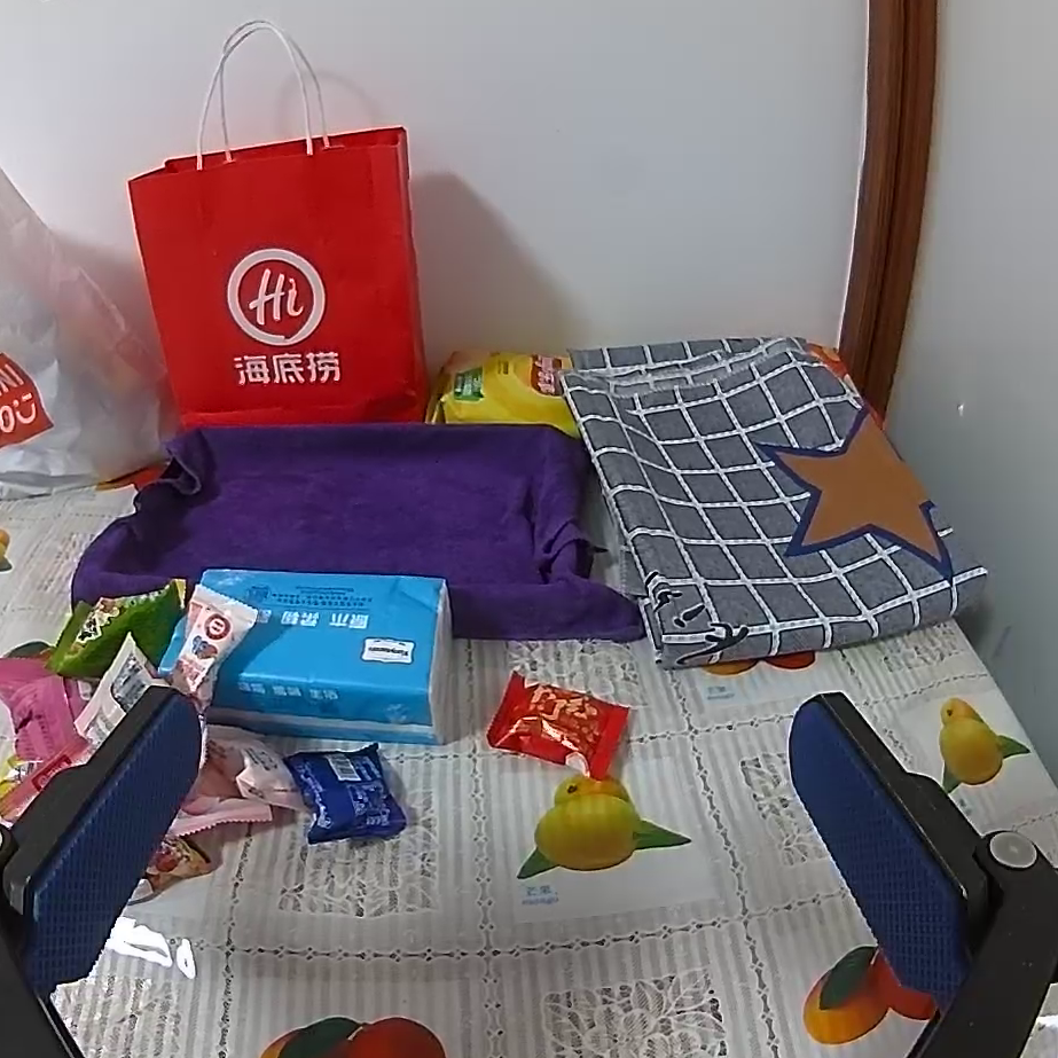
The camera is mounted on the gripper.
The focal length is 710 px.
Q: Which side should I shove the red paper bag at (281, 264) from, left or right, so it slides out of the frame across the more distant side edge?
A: left
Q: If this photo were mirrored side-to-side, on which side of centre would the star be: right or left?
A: left
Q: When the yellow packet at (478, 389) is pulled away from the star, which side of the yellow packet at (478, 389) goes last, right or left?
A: right
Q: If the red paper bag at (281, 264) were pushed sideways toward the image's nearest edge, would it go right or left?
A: left
